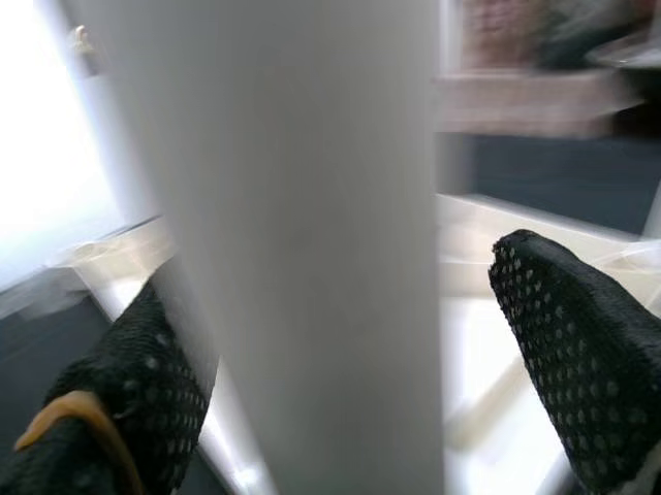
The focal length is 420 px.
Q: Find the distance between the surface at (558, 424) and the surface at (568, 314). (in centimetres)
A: 2.2 cm.
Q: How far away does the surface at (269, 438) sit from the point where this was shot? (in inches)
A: 2.8 in.
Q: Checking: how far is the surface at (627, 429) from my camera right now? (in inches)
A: 2.3 in.
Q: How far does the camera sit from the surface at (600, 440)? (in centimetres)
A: 6.3 cm.
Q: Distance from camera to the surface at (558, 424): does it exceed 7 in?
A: Nope.
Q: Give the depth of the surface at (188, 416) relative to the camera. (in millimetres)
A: 68 mm.
